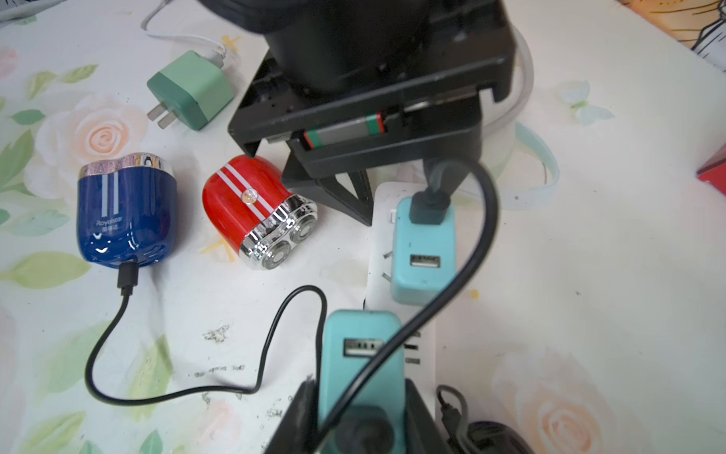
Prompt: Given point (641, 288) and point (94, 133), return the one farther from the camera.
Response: point (94, 133)

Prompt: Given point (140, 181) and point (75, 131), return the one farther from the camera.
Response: point (75, 131)

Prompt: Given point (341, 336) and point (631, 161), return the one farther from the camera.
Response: point (631, 161)

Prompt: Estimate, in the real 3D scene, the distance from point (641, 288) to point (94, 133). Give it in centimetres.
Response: 42.7 cm

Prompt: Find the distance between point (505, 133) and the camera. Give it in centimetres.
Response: 22.6 cm

